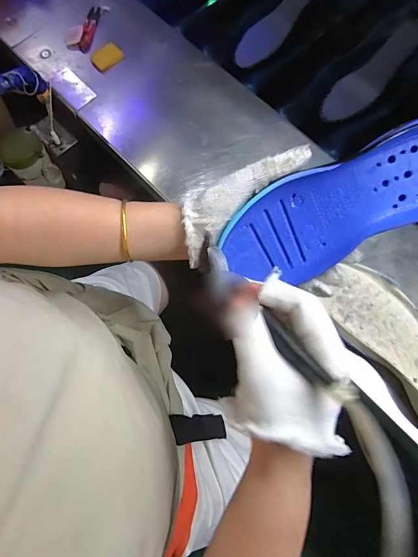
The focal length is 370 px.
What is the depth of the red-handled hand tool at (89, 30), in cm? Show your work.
Edges: (97, 6), (82, 53)
True size across the line of sight ≈ 8.9 cm
Apparent size = √((97 − 82)² + (53 − 6)²) = 49 px
Depth = focal length × true size / apparent size = 370 × 8.9 / 49 = 67.2 cm
